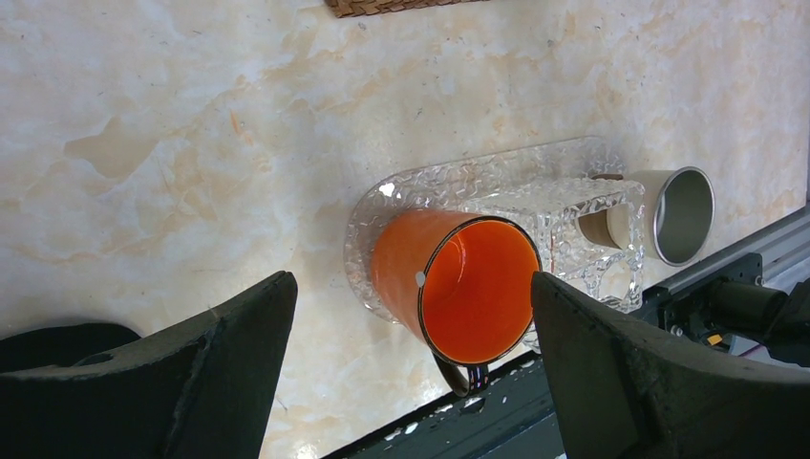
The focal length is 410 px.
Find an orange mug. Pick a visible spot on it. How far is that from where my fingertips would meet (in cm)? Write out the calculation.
Where the fingertips would meet: at (411, 283), depth ≈ 14.9 cm
Orange mug: at (454, 258), depth ≈ 31.9 cm
Forward = object depth − fingertip depth = 31.9 − 14.9 = 17.0 cm
Right of the fingertips ≈ 3.3 cm
Down from the fingertips ≈ 0.3 cm
Total distance = √(forward² + right² + down²) = √(17.0² + 3.3² + 0.3²) = 17.3 cm
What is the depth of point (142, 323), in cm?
24.2
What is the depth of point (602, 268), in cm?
28.8
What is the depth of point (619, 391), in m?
0.09
